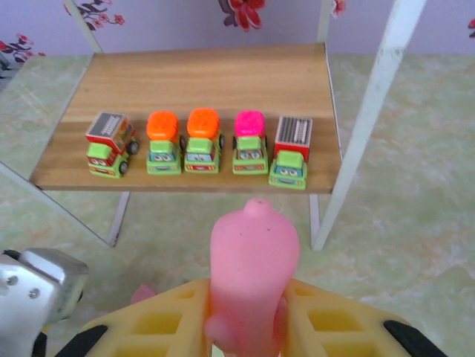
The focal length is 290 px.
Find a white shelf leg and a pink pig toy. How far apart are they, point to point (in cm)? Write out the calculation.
White shelf leg: pixel (393, 53), depth: about 12.8 cm
Pink pig toy: pixel (254, 241), depth: about 7.6 cm
Gap in the image plane: about 9.7 cm
Depth gap = 12.8 - 7.6 = 5.2 cm
Straight-line distance = sqrt(gap in the image plane^2 + depth gap^2) = sqrt(9.7^2 + 5.2^2) = 11.0 cm
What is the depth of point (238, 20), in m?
0.54
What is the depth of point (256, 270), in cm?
7.3
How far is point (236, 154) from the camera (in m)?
0.24
